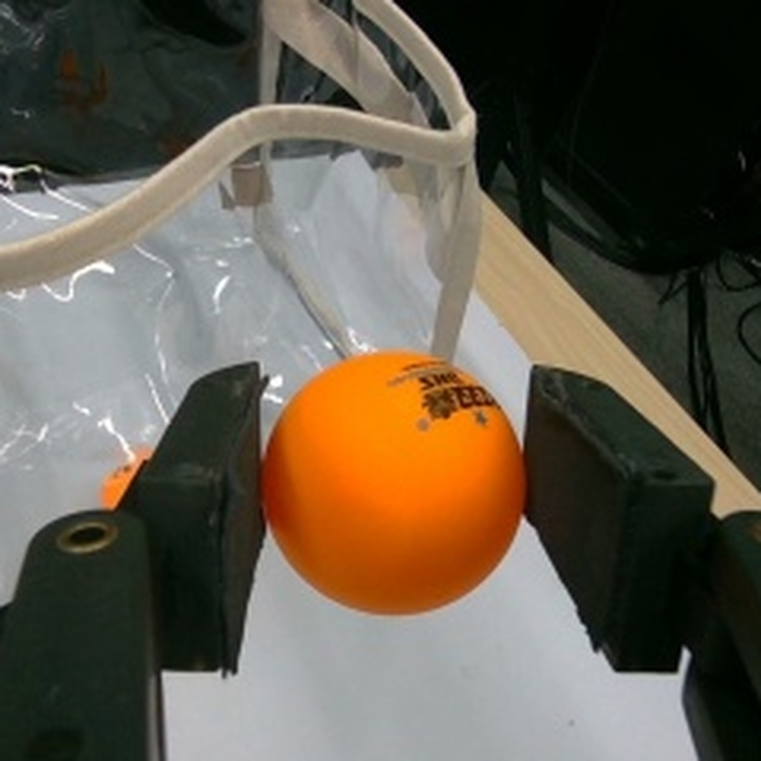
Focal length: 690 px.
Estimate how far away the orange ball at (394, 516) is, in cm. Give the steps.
Real span ≈ 3.2 cm
Opposite edges: (394, 353), (394, 613)
Span in the image = 613 - 353 = 260 px
Distance from the camera = focal length · real span / span in the image = 690 · 3.2 / 260 = 8.5 cm
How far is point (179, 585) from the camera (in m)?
0.071
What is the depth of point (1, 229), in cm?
41.5
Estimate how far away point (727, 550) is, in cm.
6.4
